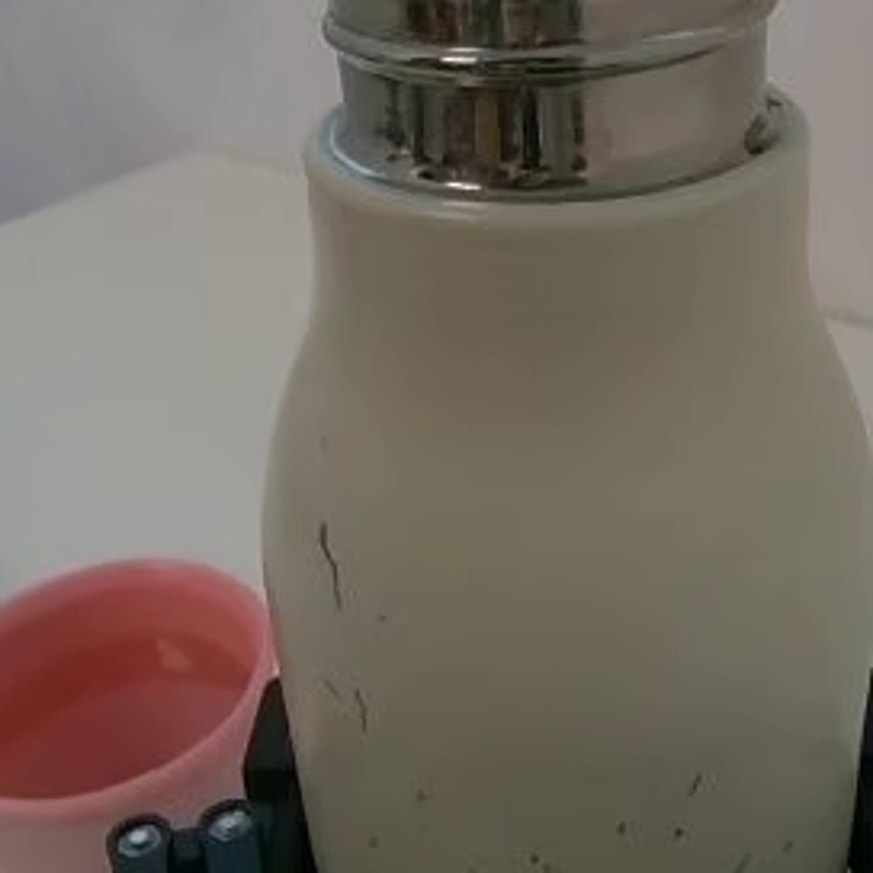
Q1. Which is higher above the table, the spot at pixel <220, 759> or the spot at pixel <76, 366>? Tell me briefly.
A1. The spot at pixel <220, 759> is higher.

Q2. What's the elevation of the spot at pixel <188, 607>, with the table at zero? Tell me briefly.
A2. Its height is 7.7 centimeters.

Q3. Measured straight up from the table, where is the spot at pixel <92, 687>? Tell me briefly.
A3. Its height is 6.0 centimeters.

